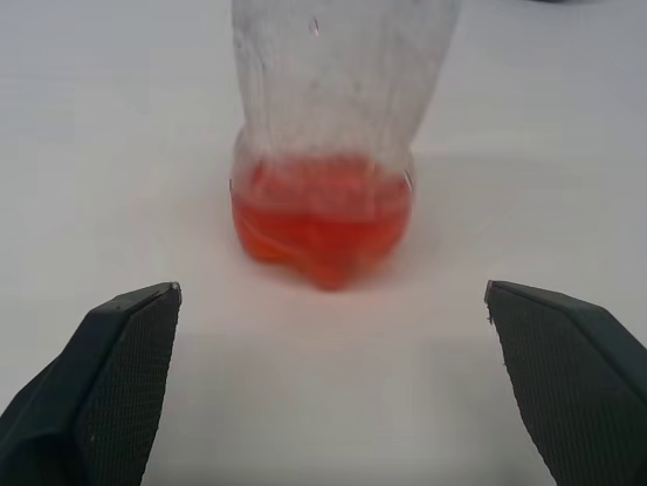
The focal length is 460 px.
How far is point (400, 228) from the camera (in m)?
0.144
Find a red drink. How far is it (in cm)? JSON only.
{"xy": [318, 231], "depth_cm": 13.2}
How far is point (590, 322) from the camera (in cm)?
7.4
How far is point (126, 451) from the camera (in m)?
0.072
